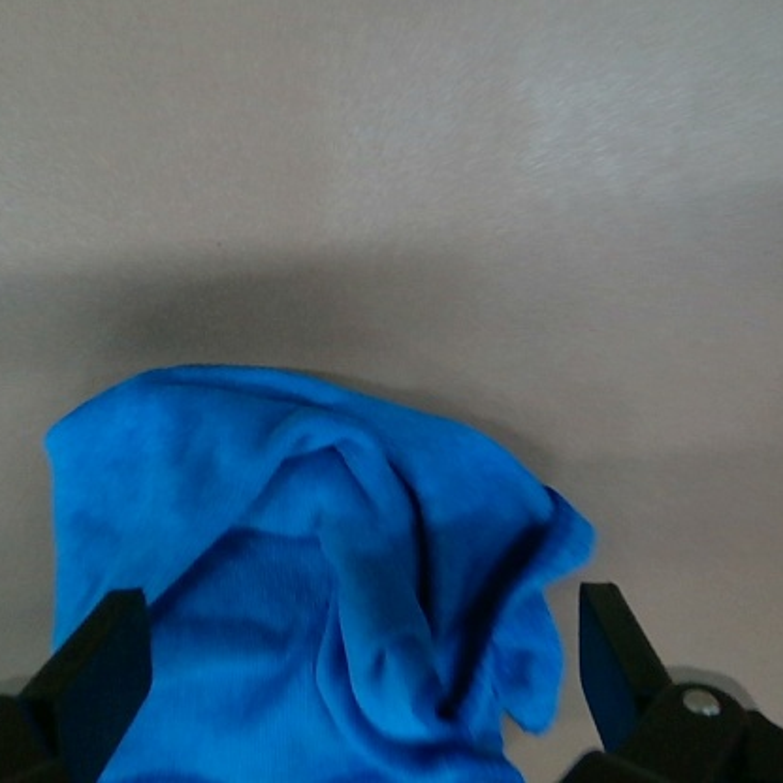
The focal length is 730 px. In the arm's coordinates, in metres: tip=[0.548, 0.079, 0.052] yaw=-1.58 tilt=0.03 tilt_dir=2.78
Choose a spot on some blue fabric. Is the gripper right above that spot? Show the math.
Blue fabric: pixel (343, 556)
Where the gripper would land: (369, 566)
Error right in the picture: about -0.007 m
Error up in the picture: about 0.001 m
Picture right, in the arm's axes = (cos(yaw), sin(yaw)) = (cos(-1.58), sin(-1.58)) = (-0.009, -1.000)
Picture up, in the arm's axes = (-sin(yaw), cos(yaw)) = (1.000, -0.009)
Move = error right * picture right + error up * picture up = -0.007 * (-0.009, -1.000) + 0.001 * (1.000, -0.009) = (0.001, 0.007) m
Goal = tip + move = (0.548, 0.079) + (0.001, 0.007) = (0.549, 0.086) m
Distance to move = sqrt(0.001^2 + 0.007^2) = 0.007 m
Lined up (within 0.02 m)? 0.007 < 0.02, so yes
